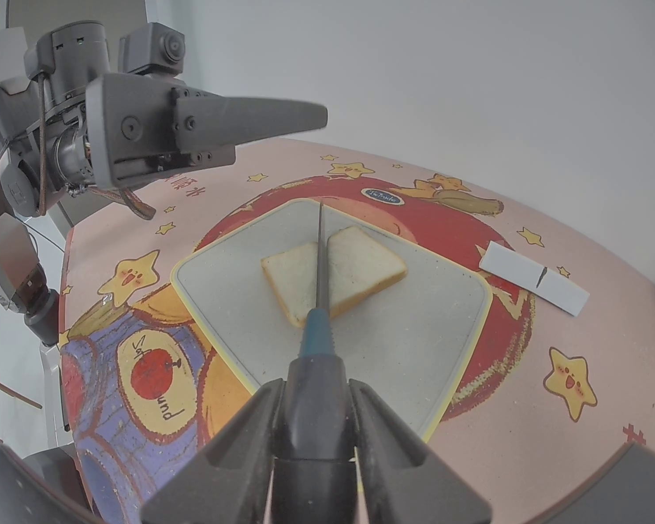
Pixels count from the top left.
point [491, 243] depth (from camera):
7.5 inches
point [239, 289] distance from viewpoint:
7.4 inches
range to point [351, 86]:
15.9 inches
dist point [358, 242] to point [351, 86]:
15.6 inches
